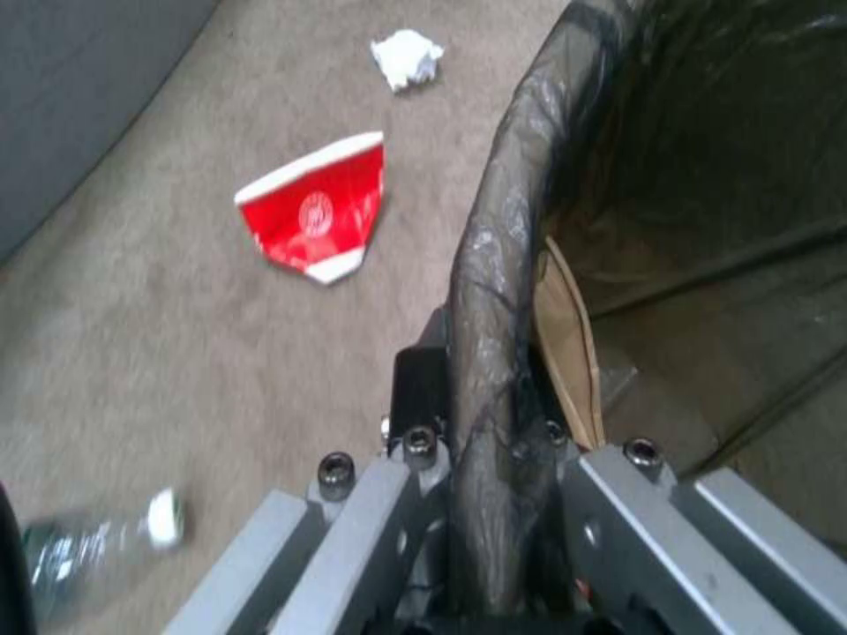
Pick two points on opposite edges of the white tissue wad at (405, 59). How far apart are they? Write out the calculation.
True size: about 9.6 cm
Edges: (380, 70), (439, 45)
Apparent size = sqrt((439 - 380)^2 + (70 - 45)^2) = 64 px
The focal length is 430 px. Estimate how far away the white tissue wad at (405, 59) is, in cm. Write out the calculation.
Depth = focal length * true size / apparent size = 430 * 9.6 / 64 = 64.5 cm
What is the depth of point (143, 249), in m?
0.503
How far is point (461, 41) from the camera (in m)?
0.731
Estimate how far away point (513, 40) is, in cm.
74.0
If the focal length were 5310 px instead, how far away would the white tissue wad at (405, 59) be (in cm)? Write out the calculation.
Depth = focal length * true size / apparent size = 5310 * 9.6 / 64 = 796.5 cm
